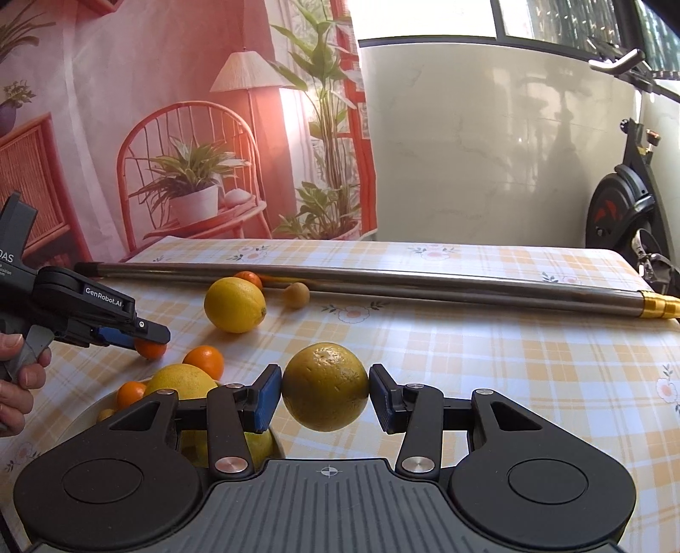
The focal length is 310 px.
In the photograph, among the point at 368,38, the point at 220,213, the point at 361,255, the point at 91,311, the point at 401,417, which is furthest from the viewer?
the point at 368,38

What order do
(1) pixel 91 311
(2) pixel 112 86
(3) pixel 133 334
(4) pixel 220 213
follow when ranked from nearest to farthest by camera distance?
1. (1) pixel 91 311
2. (3) pixel 133 334
3. (2) pixel 112 86
4. (4) pixel 220 213

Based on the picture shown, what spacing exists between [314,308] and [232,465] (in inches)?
10.89

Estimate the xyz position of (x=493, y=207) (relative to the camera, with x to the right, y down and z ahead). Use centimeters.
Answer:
(72.9, -39.1, 119.5)

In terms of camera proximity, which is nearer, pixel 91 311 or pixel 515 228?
pixel 91 311

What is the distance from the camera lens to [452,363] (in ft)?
0.780

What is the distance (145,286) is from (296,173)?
0.663 m

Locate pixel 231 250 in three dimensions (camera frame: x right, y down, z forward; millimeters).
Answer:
(-156, -80, 515)

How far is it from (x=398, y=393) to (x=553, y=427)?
0.053 metres

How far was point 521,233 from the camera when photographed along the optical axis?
1.200 m

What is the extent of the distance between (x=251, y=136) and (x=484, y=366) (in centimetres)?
84.7

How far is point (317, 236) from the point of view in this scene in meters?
1.092

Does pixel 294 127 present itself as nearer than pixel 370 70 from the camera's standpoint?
Yes

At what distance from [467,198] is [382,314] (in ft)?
3.774

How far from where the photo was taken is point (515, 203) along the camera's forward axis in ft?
3.772

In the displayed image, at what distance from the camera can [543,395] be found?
188 mm

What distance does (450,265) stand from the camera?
0.373m

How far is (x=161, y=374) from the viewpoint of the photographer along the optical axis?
7.40 inches

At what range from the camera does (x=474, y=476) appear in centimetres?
5.1

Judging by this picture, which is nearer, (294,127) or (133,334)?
(133,334)

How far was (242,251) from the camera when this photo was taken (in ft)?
1.649

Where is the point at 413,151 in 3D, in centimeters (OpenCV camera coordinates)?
(36.9, -60.9, 118.4)

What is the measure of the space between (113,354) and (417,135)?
127.8cm
